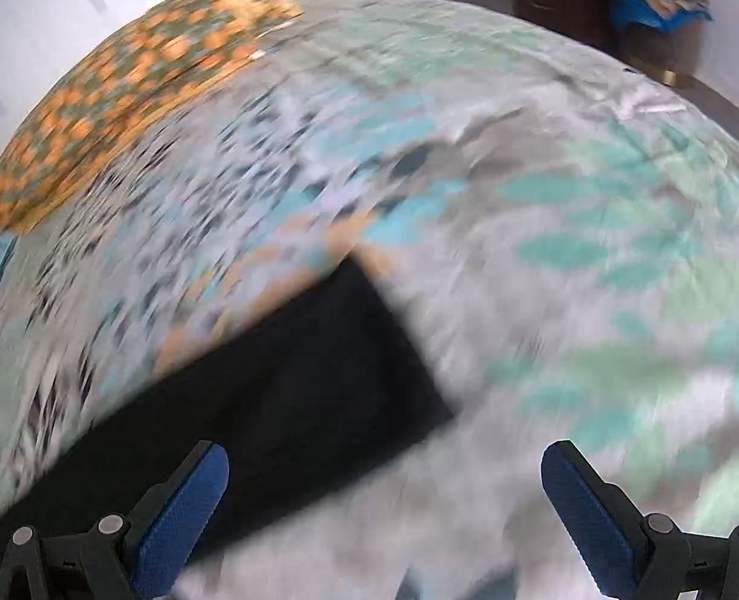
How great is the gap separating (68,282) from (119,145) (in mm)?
422

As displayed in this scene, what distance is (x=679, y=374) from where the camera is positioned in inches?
6.09

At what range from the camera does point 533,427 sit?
175mm

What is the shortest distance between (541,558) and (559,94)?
391 millimetres

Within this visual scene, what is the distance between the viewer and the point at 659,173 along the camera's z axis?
0.728ft

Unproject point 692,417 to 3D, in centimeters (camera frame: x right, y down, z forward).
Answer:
(17.8, 5.9, 14.0)

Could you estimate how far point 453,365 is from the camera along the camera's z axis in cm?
20.9

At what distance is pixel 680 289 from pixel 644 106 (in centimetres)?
22.3

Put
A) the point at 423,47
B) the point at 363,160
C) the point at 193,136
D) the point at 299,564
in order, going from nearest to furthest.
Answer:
the point at 299,564, the point at 363,160, the point at 423,47, the point at 193,136

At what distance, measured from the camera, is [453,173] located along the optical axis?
0.932 feet

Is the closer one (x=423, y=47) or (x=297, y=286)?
(x=297, y=286)

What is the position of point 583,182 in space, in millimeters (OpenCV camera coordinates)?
(161, -94, 241)

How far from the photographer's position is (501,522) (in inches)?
6.13

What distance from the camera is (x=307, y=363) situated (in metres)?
0.24

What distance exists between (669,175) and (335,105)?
36.0 centimetres

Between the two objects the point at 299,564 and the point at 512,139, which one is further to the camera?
the point at 512,139

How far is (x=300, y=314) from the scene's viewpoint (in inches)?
10.39

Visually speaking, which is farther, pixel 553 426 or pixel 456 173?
pixel 456 173

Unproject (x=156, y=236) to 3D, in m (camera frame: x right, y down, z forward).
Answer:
(-0.263, -0.085, 0.404)

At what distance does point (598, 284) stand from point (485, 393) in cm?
10.0

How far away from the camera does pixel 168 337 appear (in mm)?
307

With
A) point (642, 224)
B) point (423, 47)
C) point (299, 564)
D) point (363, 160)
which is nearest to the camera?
point (299, 564)

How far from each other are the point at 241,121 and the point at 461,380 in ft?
1.57
